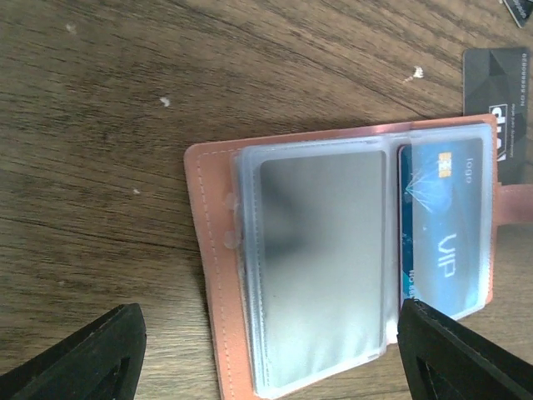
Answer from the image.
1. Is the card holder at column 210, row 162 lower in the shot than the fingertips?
no
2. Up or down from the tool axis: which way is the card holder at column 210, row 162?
up
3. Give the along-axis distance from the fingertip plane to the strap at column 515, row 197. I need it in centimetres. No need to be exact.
10 centimetres
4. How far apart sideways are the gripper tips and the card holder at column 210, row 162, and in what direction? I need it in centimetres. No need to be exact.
left: 2 centimetres
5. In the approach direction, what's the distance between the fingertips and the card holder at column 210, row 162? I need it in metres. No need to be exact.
0.03 metres
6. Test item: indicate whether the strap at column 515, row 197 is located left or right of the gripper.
right
